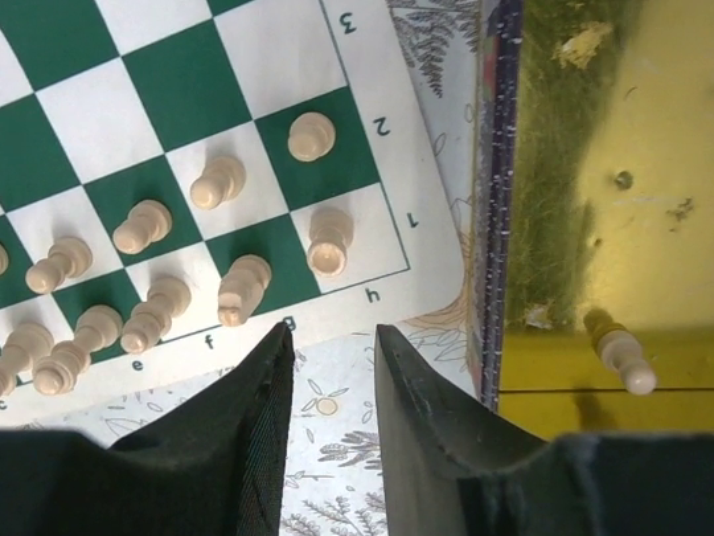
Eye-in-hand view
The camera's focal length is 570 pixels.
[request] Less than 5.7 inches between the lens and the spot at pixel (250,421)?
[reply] yes
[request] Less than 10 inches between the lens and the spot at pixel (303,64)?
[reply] yes
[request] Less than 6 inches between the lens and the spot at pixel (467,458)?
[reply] yes
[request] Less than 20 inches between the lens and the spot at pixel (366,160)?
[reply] yes
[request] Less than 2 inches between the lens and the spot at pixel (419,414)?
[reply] no
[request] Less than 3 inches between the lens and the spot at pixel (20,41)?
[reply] no
